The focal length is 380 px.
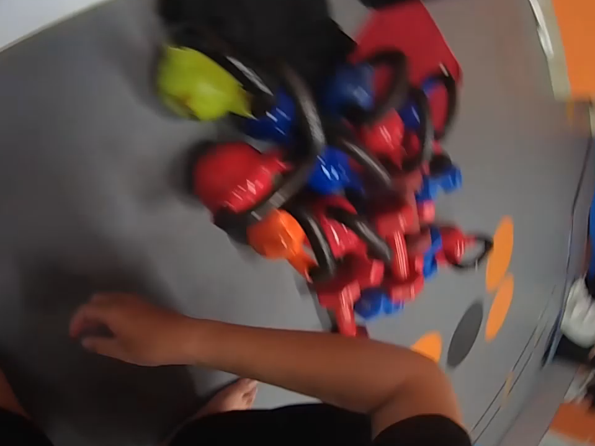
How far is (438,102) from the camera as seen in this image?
30.11 inches

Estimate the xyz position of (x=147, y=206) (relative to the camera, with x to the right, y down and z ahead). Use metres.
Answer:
(-0.222, -0.023, 0.539)

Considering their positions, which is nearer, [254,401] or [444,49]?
[254,401]

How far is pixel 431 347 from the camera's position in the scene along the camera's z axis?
1160 mm

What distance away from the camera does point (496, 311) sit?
1.673 m

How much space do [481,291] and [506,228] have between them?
29.6 cm

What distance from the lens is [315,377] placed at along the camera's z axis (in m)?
0.339

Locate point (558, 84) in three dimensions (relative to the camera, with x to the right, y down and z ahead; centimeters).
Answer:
(172.1, -76.4, 188.5)

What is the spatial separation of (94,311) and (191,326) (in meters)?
0.114

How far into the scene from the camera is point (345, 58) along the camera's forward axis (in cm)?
68.7

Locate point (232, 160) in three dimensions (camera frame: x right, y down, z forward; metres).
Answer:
(-0.092, -0.090, 0.533)

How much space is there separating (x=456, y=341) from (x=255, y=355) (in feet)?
4.156

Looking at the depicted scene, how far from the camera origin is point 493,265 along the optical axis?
4.833 feet

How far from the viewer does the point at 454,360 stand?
1.420m

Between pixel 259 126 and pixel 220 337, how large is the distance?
0.345 metres

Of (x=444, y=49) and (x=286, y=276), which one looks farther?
(x=444, y=49)

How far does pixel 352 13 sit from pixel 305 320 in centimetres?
64.6

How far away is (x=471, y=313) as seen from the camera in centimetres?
140.6

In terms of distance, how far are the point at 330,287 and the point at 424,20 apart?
73.5 centimetres

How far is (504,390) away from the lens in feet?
8.041
